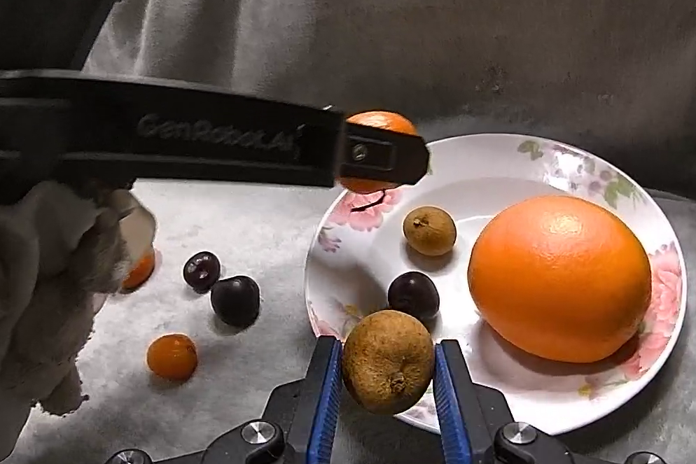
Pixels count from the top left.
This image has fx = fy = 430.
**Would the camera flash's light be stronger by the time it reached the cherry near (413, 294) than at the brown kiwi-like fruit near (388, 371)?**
no

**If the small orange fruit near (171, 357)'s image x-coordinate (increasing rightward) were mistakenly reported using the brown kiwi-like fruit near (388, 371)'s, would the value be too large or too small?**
too large

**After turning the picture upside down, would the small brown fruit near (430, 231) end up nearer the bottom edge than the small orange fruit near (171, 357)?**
yes

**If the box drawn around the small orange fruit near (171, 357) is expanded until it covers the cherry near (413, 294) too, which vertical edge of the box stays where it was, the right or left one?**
left

